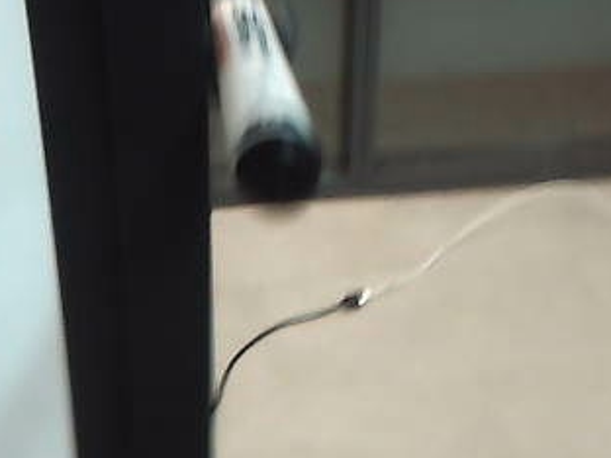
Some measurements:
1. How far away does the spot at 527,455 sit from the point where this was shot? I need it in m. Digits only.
1.349
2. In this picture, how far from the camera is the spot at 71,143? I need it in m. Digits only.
0.194
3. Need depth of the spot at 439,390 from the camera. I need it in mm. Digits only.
1471
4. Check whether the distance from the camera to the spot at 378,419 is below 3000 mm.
Yes
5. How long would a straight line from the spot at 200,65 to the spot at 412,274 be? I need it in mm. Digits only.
1613
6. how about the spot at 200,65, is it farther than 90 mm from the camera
Yes
